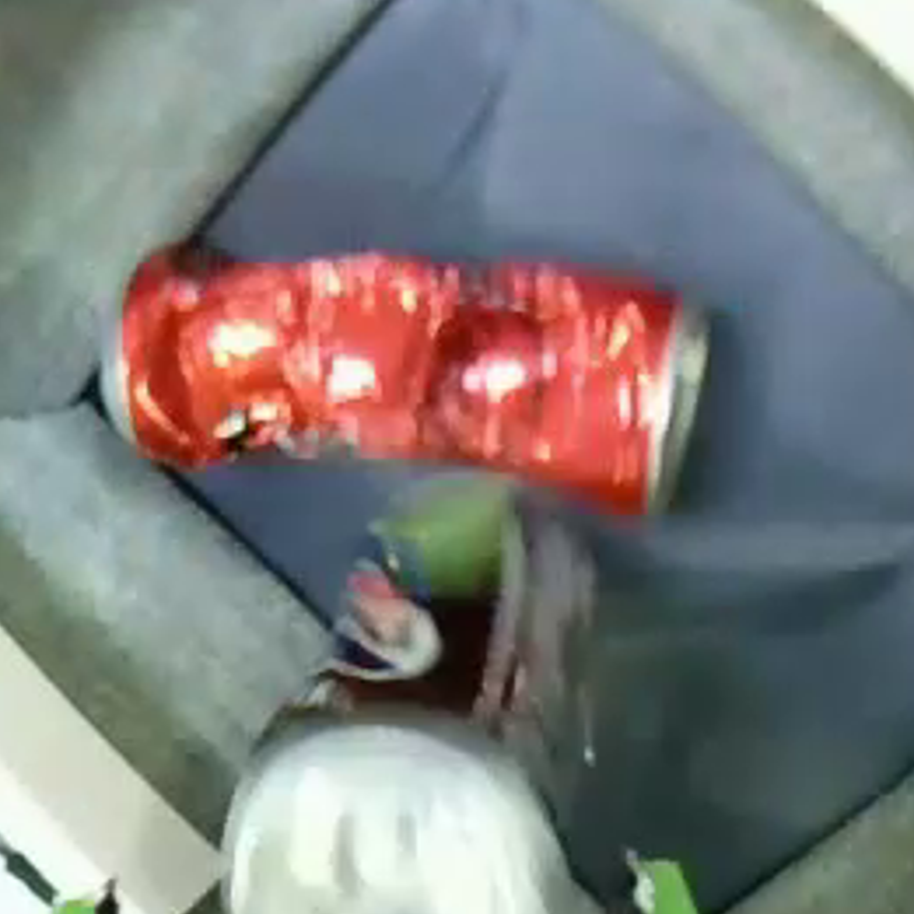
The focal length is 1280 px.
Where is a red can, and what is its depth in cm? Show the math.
Pixel: (404, 372)
Endpoints: (398, 456), (418, 261)
Size in the image = √((418 − 398)² + (456 − 261)²) = 196 px
True size ≈ 4.1 cm
Distance from the camera = focal length × true size / size in the image = 1280 × 4.1 / 196 = 26.8 cm
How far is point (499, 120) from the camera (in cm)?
27.1
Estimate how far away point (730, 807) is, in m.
0.306
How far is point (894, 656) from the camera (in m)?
0.277
